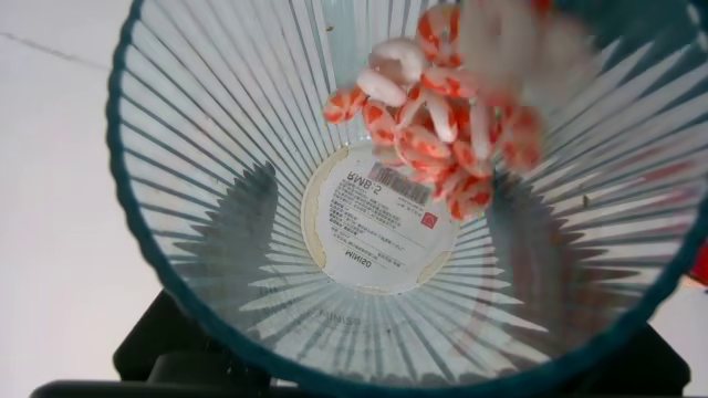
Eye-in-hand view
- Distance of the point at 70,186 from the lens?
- Depth: 0.189 meters.
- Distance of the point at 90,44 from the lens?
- Depth: 0.185 meters.
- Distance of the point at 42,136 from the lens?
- Depth: 0.186 meters.
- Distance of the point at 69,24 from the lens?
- Depth: 0.184 meters.
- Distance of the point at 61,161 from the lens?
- Depth: 0.188 meters.
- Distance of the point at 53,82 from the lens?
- Depth: 0.185 meters.
